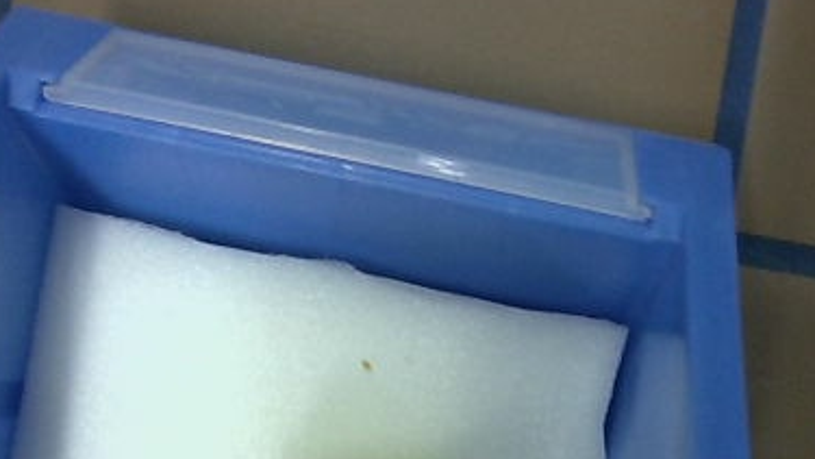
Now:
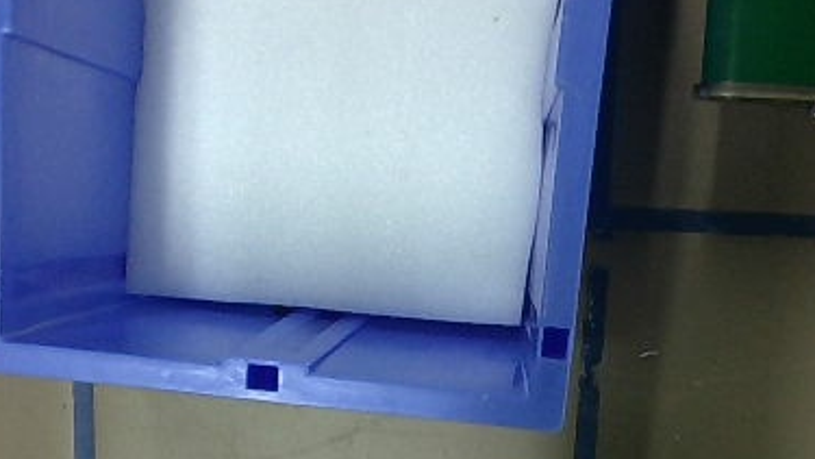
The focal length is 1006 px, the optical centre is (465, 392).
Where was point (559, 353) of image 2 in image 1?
out of view
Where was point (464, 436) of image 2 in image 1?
out of view
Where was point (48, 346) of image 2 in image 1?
out of view
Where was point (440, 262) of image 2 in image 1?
out of view
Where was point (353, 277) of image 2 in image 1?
out of view
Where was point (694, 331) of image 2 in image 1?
out of view
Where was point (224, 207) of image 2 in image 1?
out of view
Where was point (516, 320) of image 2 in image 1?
out of view
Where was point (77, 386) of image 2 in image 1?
out of view
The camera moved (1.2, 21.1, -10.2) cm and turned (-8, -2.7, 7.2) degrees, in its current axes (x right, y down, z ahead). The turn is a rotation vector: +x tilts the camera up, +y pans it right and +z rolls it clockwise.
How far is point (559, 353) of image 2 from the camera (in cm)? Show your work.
In image 1: out of view, so can't triangulate
Depth by eye ~ 33.4 cm
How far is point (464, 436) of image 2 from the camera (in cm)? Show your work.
In image 1: out of view, so can't triangulate
Depth by eye ~ 47.0 cm
